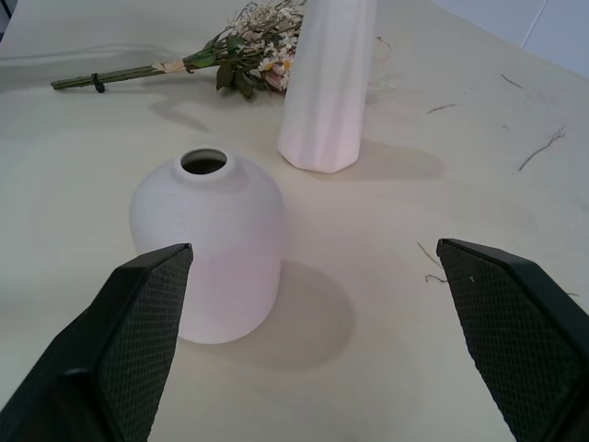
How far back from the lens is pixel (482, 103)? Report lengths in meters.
Roughly 0.469 metres.
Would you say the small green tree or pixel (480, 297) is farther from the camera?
This image doesn't seem to have a small green tree in it.
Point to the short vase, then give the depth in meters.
(211, 249), 0.158 metres
